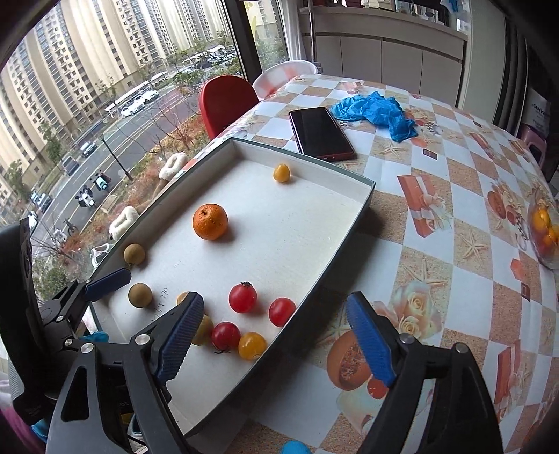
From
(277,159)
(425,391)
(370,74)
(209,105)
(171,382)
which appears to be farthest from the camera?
(370,74)

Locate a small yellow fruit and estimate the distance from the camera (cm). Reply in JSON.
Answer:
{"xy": [281, 173], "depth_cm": 24.5}

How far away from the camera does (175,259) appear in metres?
0.22

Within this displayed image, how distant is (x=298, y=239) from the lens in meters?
0.21

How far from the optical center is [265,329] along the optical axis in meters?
0.17

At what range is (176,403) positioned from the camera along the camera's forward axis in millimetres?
136

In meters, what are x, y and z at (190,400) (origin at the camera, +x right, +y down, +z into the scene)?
(-0.073, 0.141, 0.138)

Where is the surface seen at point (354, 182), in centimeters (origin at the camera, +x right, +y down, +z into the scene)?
(8.2, -5.8, 20.6)

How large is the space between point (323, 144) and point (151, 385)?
313 mm

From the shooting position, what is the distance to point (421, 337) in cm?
13.7

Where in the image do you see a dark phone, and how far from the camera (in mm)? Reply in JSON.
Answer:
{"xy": [320, 133], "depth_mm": 295}

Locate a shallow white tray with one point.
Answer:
(349, 224)

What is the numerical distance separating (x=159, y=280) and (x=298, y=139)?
267mm

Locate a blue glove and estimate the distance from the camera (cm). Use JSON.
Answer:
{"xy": [377, 112], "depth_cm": 28.6}

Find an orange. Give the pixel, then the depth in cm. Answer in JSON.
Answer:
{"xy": [210, 222], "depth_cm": 20.2}

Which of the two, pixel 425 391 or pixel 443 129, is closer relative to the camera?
pixel 425 391

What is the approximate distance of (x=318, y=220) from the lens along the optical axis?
0.709 feet

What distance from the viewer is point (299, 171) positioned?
249 millimetres

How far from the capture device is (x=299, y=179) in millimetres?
255

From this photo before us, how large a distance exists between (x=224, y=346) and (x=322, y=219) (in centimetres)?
15.2

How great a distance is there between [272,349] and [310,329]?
0.116 feet

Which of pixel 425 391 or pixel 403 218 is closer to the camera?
pixel 425 391
